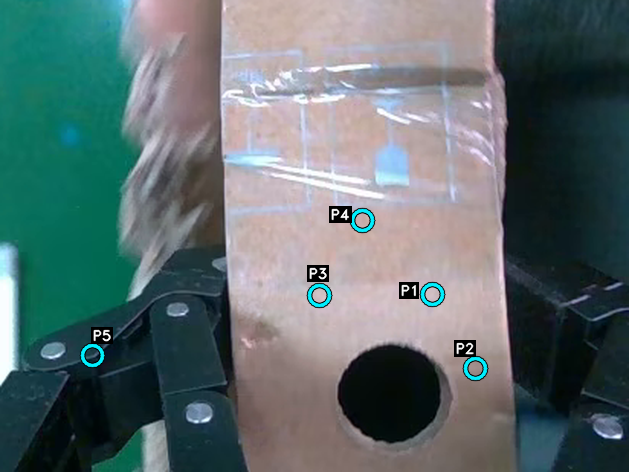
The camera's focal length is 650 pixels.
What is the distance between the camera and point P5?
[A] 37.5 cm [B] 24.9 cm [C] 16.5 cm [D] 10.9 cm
D
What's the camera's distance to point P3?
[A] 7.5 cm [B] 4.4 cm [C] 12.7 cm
C
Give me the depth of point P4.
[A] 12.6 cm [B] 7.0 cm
A
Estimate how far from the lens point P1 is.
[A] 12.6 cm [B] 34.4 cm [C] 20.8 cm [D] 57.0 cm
A
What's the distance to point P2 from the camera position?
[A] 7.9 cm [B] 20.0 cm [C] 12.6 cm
C
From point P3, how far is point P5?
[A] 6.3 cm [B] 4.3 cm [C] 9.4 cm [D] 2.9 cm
B
